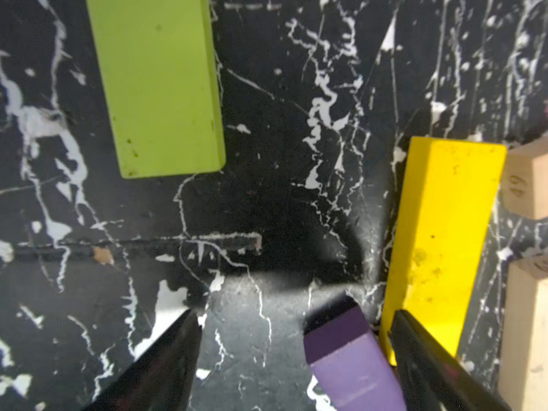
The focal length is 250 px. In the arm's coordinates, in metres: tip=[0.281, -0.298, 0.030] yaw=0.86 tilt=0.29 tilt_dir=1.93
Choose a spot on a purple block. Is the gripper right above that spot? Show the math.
Purple block: pixel (347, 362)
Going straight down, the gripper lands at: (294, 298)
Gap right in the image ≈ 0.021 m
Gap up in the image ≈ -0.019 m
Image right, in the arm's axes = (cos(yaw), sin(yaw)) = (cos(0.86), sin(0.86)) = (0.652, 0.758)
Image up, in the arm's axes = (-sin(yaw), cos(yaw)) = (-0.758, 0.652)
Move = gap right * image right + gap up * image up = 0.021 * (0.652, 0.758) + (-0.019) * (-0.758, 0.652) = (0.028, 0.004) m
Goal = tip + move = (0.281, -0.298) + (0.028, 0.004) = (0.309, -0.294) m
Length of the move = sqrt(0.028^2 + 0.004^2) = 0.028 m
Lined up (within 0.02 m)? 0.028 >= 0.02, so no
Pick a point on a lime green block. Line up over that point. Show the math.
Lime green block: pixel (148, 8)
Going straight down, the gripper lands at: (294, 298)
Gap right in the image ≈ -0.041 m
Gap up in the image ≈ 0.099 m
Image right, in the arm's axes = (cos(yaw), sin(yaw)) = (cos(0.86), sin(0.86)) = (0.652, 0.758)
Image up, in the arm's axes = (-sin(yaw), cos(yaw)) = (-0.758, 0.652)
Move = gap right * image right + gap up * image up = -0.041 * (0.652, 0.758) + 0.099 * (-0.758, 0.652) = (-0.102, 0.033) m
Goal = tip + move = (0.281, -0.298) + (-0.102, 0.033) = (0.179, -0.265) m
Length of the move = sqrt((-0.102)^2 + 0.033^2) = 0.107 m
Lined up before the move (within 0.02 m)? 0.107 >= 0.02, so no
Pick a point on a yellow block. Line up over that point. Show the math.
Yellow block: pixel (451, 180)
Going straight down, the gripper lands at: (294, 298)
Gap right in the image ≈ 0.055 m
Gap up in the image ≈ 0.051 m
Image right, in the arm's axes = (cos(yaw), sin(yaw)) = (cos(0.86), sin(0.86)) = (0.652, 0.758)
Image up, in the arm's axes = (-sin(yaw), cos(yaw)) = (-0.758, 0.652)
Move = gap right * image right + gap up * image up = 0.055 * (0.652, 0.758) + 0.051 * (-0.758, 0.652) = (-0.003, 0.075) m
Goal = tip + move = (0.281, -0.298) + (-0.003, 0.075) = (0.278, -0.223) m
Length of the move = sqrt((-0.003)^2 + 0.075^2) = 0.075 m
Lined up before the move (within 0.02 m)? 0.075 >= 0.02, so no
